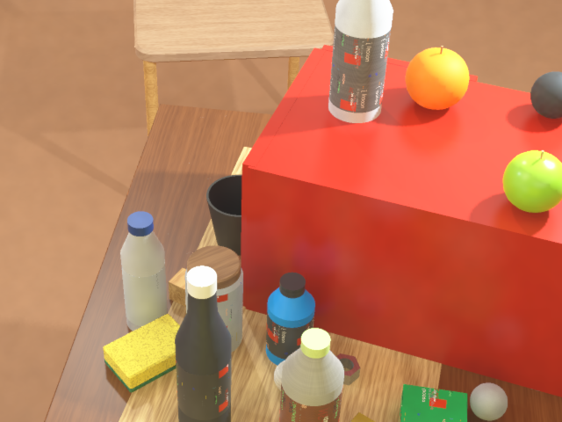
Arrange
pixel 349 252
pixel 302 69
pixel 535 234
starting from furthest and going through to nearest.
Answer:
pixel 302 69 > pixel 349 252 > pixel 535 234

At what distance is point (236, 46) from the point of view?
87.12 inches

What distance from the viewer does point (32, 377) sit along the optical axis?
2.081 meters

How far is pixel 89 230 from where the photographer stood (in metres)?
2.429

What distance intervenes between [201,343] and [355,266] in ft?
0.774

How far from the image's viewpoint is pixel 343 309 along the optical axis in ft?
4.113

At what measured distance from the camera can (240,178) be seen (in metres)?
1.395

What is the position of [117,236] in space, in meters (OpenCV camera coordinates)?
(-0.227, 0.035, 1.412)

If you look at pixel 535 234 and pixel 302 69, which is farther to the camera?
pixel 302 69

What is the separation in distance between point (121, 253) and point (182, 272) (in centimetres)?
12.6

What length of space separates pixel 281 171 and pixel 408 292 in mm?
208

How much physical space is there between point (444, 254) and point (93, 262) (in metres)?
1.350

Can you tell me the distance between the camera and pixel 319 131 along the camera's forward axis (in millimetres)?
1222

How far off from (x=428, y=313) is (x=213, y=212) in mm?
318

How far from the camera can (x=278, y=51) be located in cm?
222.1

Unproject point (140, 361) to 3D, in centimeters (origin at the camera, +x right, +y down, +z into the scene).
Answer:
(-16.5, 17.7, 120.1)

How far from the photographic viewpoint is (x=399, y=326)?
1.240m

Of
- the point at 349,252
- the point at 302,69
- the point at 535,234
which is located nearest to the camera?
the point at 535,234

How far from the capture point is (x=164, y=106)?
1654mm

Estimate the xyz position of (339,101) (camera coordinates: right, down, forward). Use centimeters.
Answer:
(7.0, -13.1, 122.7)

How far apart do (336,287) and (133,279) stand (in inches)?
9.58

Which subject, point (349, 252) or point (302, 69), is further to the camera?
point (302, 69)
